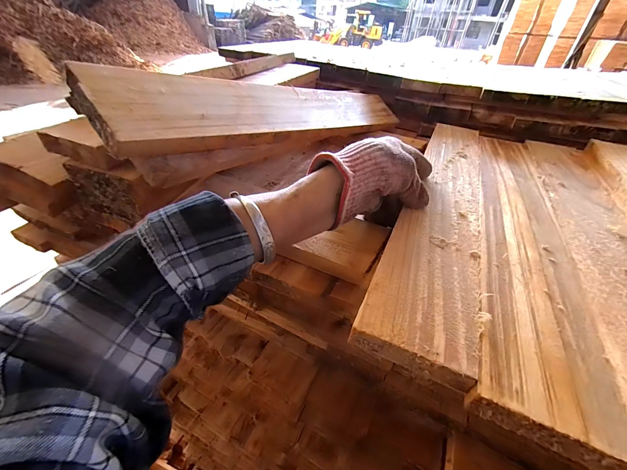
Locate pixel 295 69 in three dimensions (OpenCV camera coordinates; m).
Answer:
(-0.037, -0.342, 0.583)

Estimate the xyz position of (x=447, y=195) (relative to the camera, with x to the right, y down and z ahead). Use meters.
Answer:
(0.152, -0.045, 0.319)

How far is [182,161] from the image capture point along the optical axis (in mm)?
240

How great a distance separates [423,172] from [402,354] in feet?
0.763

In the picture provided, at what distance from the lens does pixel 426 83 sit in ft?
1.807

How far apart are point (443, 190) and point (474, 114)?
320 mm

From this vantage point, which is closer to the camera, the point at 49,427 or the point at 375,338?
the point at 49,427

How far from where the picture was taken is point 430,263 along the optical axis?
0.750 ft

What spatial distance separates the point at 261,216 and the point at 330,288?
9.3 cm

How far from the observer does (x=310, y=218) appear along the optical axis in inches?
8.92

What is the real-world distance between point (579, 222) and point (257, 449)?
2.129 feet

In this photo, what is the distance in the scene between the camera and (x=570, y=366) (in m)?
0.167

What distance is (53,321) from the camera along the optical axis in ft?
0.470

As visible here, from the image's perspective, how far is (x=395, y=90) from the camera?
23.65 inches

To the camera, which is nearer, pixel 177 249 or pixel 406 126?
pixel 177 249

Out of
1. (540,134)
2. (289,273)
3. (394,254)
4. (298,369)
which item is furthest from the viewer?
(540,134)

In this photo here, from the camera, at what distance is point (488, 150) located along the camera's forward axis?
1.432 ft

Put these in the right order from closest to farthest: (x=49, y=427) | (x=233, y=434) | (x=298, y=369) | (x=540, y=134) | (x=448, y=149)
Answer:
1. (x=49, y=427)
2. (x=298, y=369)
3. (x=448, y=149)
4. (x=540, y=134)
5. (x=233, y=434)

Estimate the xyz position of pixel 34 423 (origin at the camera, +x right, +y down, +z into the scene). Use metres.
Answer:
(-0.114, 0.077, 0.115)

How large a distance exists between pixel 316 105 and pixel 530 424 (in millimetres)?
392

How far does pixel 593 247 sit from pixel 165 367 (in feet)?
1.203

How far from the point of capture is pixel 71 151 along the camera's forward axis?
0.776 feet

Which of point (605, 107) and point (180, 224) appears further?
point (605, 107)
